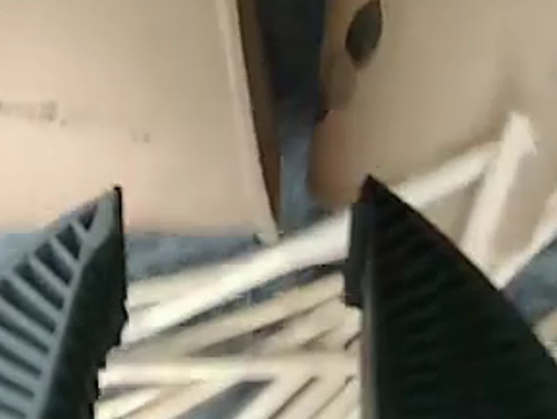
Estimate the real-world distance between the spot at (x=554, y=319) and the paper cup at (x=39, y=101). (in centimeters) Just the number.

14.1

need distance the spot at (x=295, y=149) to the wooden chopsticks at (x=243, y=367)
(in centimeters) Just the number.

5.3

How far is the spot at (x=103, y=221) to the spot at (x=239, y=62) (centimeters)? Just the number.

3.7

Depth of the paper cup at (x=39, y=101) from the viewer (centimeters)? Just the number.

14.8

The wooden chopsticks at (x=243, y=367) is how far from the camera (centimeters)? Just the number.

21.5

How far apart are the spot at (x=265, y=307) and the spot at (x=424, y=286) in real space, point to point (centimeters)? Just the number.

10.6

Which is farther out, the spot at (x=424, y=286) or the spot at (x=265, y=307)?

spot at (x=265, y=307)

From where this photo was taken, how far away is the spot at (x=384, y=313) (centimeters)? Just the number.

10.7

